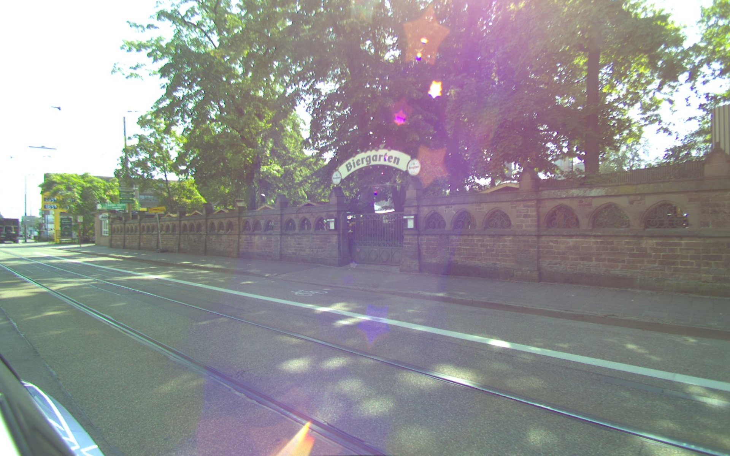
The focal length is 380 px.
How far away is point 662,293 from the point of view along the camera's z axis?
7.43 m

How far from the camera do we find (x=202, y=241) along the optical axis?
21.2 m

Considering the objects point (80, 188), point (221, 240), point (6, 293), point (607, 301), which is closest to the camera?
point (607, 301)

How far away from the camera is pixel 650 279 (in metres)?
7.84

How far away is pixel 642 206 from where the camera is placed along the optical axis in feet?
26.0

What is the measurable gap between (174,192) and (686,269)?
32.5 metres

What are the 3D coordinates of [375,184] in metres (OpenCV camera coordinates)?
(0.59, -1.50, 14.06)

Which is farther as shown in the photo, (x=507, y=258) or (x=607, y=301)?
(x=507, y=258)

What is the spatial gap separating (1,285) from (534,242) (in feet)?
49.9

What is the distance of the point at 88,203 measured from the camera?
1927 inches

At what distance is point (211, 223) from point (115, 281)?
9.25m

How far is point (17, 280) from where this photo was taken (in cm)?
1248

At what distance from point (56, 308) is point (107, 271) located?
29.5 feet

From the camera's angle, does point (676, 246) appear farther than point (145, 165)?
No

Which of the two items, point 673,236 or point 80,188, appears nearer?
point 673,236

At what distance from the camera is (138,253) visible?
89.0ft

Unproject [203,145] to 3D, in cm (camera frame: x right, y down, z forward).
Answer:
(-1088, -552, 2658)

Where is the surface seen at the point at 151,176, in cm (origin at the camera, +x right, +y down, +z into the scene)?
(-1616, -383, 2951)

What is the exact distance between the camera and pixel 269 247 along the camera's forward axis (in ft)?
56.0

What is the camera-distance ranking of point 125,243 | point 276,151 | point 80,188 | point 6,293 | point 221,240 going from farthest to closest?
1. point 80,188
2. point 125,243
3. point 276,151
4. point 221,240
5. point 6,293

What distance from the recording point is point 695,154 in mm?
14694

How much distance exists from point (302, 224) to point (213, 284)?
5284 millimetres

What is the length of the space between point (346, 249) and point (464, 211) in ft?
16.1
